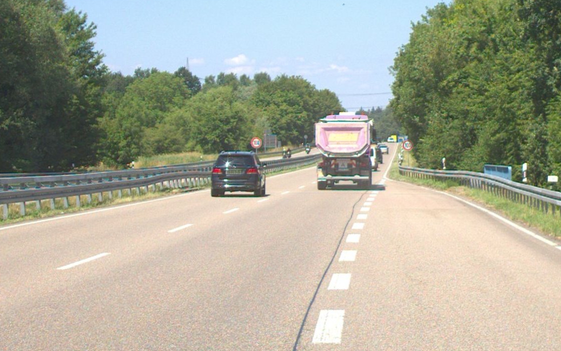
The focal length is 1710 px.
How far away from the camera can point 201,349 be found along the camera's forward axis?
1352 centimetres

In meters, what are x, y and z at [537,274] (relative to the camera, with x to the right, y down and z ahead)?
(3.41, 1.30, 22.63)

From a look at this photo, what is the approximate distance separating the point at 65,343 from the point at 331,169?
213 ft

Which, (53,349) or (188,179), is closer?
(53,349)

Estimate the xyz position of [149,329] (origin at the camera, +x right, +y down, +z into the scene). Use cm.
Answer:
(-115, 135, 1514)

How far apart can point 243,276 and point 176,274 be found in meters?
0.90

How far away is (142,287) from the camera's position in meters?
20.1

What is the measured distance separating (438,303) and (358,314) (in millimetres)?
1697

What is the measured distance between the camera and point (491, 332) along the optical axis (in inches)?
592

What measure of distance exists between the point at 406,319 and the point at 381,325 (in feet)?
2.07

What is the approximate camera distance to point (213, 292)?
1943cm

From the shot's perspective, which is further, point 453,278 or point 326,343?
point 453,278

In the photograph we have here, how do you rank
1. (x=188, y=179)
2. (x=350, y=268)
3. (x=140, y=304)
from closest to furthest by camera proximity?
1. (x=140, y=304)
2. (x=350, y=268)
3. (x=188, y=179)

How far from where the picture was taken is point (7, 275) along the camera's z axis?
21962 mm

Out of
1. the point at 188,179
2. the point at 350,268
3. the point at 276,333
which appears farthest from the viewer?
the point at 188,179

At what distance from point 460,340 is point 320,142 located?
64050 millimetres

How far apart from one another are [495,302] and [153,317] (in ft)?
13.0

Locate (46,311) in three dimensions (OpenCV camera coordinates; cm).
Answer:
(-230, 132, 1692)

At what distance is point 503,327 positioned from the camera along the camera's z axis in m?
15.4

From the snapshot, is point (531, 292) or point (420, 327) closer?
point (420, 327)

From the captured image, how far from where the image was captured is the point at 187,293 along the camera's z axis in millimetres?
19152

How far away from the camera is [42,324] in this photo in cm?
1558

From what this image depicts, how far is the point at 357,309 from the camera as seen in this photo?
17.2 metres
